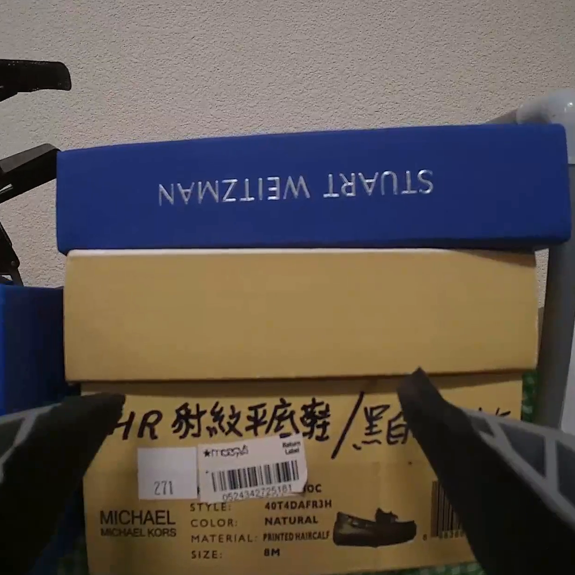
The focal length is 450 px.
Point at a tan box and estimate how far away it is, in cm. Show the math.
Pixel: (299, 317)
Endpoints: (64, 317), (537, 314)
Size in the image = √((537 - 64)² + (317 - 314)²) = 473 px
Actual size ≈ 16.8 cm
Distance = focal length · actual size / size in the image = 450 · 16.8 / 473 = 16.0 cm
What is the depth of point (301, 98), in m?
0.466
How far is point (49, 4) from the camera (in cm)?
45.1
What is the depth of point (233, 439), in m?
0.151
